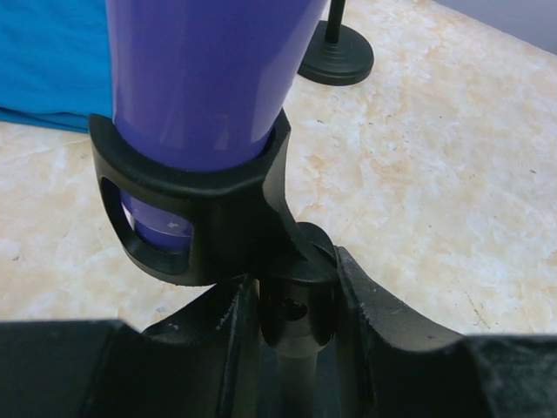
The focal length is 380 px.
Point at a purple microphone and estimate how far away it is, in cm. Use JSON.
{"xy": [206, 54], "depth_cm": 5.9}
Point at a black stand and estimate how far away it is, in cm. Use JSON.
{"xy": [337, 64], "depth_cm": 43.0}
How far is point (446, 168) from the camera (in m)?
0.382
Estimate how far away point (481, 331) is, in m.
0.286
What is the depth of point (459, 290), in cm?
30.4
